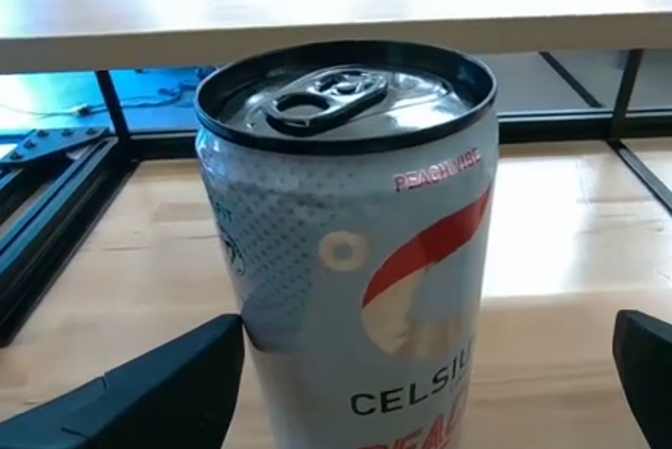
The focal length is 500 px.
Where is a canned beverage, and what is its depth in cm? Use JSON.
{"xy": [346, 143], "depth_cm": 7.8}
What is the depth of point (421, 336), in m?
0.099
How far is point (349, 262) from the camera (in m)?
0.086
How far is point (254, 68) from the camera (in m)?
0.106
